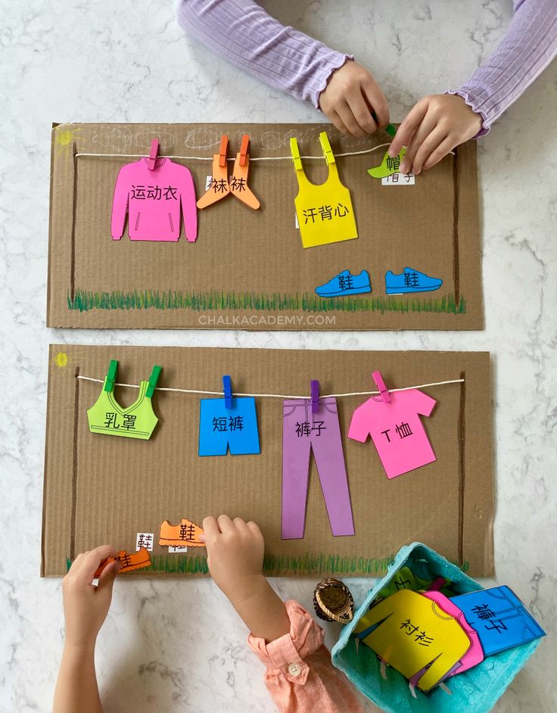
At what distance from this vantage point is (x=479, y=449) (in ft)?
2.58

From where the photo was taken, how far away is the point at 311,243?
80cm

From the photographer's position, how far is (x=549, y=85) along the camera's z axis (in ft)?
2.69

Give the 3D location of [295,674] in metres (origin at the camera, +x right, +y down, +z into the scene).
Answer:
(0.02, 0.40, 0.71)

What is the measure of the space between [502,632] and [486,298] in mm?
432

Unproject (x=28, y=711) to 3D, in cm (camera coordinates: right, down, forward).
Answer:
(-34, 48, 77)

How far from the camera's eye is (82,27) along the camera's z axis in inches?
32.8

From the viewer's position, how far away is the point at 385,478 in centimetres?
78

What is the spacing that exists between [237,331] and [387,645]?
451 millimetres

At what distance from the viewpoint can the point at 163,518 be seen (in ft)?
2.57

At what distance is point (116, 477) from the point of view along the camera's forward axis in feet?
2.58

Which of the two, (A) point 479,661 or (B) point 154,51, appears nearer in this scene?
(A) point 479,661

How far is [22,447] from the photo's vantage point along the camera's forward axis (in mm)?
803

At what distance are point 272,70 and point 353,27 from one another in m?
0.15

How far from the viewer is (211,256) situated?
801 mm

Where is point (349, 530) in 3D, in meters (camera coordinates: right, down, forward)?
(0.10, 0.24, 0.78)

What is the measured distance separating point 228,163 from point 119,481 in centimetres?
47

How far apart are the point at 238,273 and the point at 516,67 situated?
0.46 m

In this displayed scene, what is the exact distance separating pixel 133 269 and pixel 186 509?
34 cm
